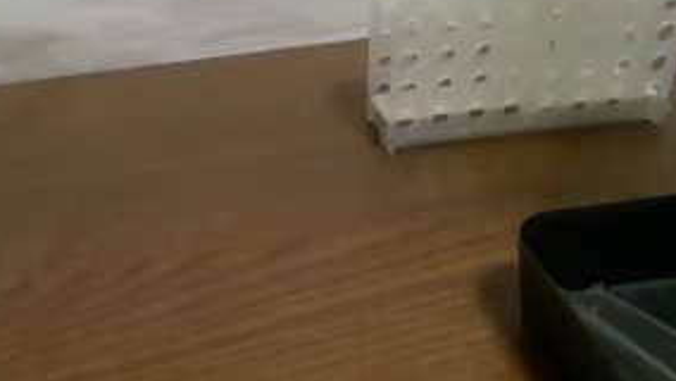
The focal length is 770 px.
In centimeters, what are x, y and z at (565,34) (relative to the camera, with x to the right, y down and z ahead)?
(13.0, -9.1, 48.4)

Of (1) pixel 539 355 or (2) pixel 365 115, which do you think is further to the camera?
(2) pixel 365 115

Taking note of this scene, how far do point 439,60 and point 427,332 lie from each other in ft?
0.595

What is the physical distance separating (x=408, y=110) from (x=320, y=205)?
0.088 m

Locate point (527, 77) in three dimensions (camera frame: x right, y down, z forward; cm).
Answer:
(11.0, -6.8, 49.3)

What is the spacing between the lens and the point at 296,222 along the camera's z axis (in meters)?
0.427

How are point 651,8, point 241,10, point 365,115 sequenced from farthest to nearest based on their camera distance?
point 241,10
point 365,115
point 651,8

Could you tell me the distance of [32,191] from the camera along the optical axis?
45.0 centimetres

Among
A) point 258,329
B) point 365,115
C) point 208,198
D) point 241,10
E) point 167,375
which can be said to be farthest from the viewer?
point 241,10

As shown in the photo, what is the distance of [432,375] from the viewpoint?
1.095ft

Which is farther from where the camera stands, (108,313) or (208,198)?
(208,198)

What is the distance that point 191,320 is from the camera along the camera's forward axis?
1.171ft

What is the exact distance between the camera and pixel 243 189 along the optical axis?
455 millimetres

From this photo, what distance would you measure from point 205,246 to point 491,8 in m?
0.214

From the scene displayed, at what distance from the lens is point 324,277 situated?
15.21 inches

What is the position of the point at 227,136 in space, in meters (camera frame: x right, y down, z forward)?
(-0.074, -0.036, 0.511)

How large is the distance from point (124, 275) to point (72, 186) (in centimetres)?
10.1

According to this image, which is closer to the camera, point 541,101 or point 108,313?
point 108,313

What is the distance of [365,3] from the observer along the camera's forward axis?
63.9 cm

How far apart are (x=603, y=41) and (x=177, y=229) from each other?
276mm

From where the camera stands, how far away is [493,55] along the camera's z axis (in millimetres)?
480

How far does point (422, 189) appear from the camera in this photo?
1.504 ft

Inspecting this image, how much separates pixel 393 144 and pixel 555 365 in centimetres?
19.5
